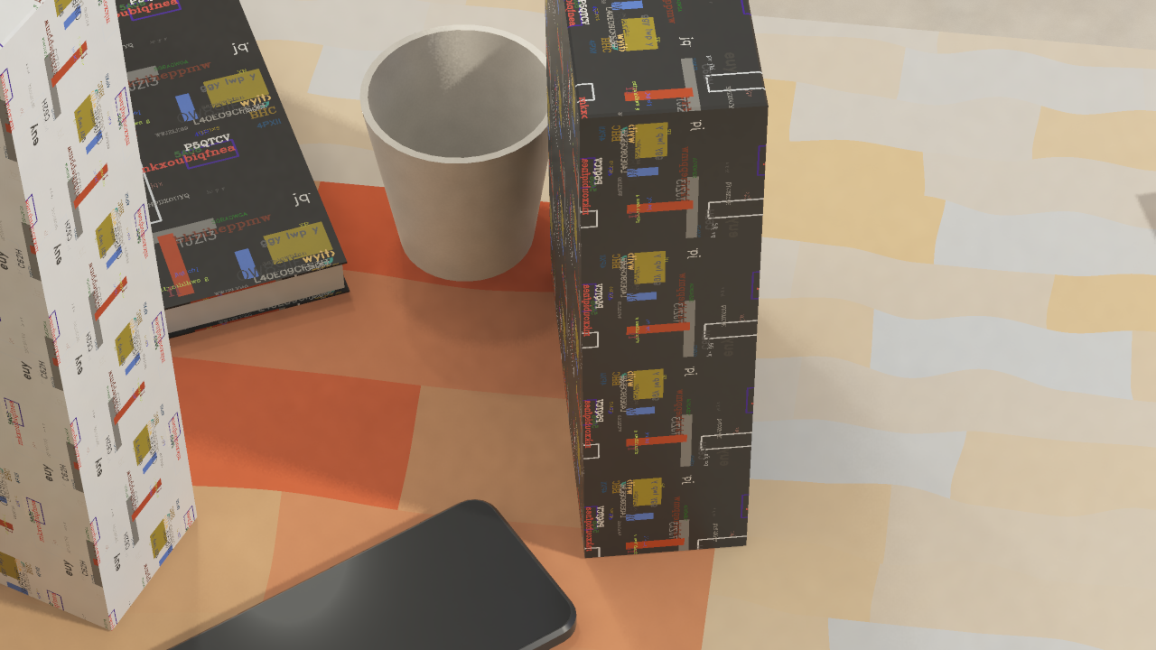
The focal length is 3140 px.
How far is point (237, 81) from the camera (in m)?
1.268
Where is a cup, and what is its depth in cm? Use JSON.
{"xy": [461, 117], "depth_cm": 122.7}
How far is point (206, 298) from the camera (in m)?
1.189
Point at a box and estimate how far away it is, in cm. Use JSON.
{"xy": [657, 263], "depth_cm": 101.3}
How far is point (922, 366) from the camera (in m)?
1.186
